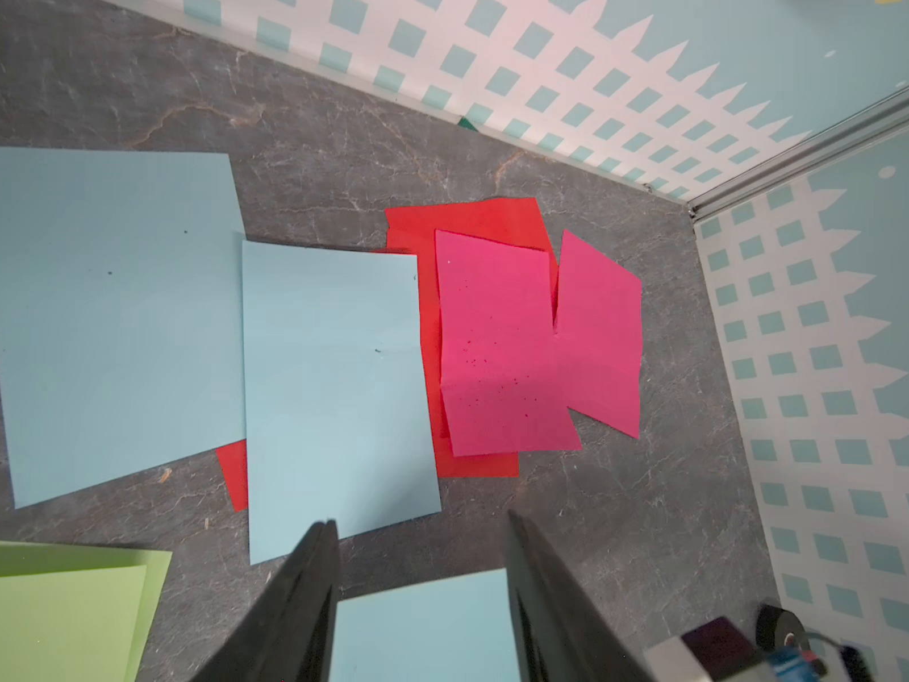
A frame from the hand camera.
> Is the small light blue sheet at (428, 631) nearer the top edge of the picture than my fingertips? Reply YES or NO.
NO
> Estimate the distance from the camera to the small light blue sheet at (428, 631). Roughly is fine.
approx. 12 inches
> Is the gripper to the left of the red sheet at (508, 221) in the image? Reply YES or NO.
YES
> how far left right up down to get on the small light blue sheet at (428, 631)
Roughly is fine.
right 0 inches; down 9 inches
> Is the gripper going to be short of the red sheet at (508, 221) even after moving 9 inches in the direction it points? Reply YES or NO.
YES
